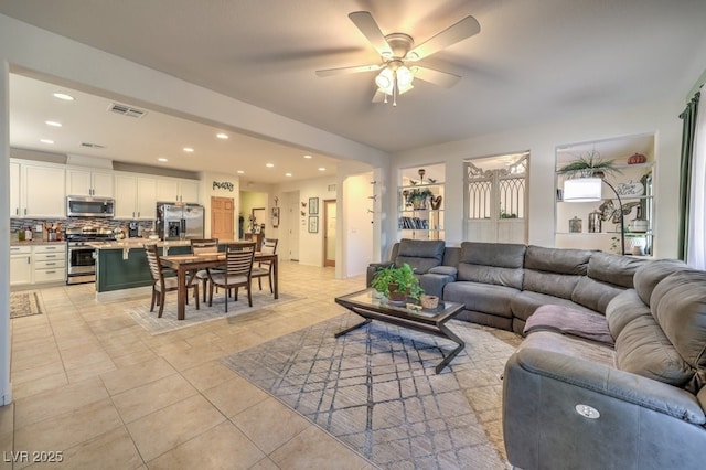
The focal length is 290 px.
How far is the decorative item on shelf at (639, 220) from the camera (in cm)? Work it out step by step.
Edge pixels: (640, 204), (640, 232)
Real size ≈ 34.0 cm
Apparent size = 232 − 204 = 28 px
Distance from the camera = focal length × real size / apparent size = 290 × 34.0 / 28 = 352.1 cm
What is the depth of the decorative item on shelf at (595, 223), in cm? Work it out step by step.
Edge pixels: (594, 210), (594, 233)
Real size ≈ 32.0 cm
Apparent size = 233 − 210 = 23 px
Distance from the camera = focal length × real size / apparent size = 290 × 32.0 / 23 = 403.5 cm
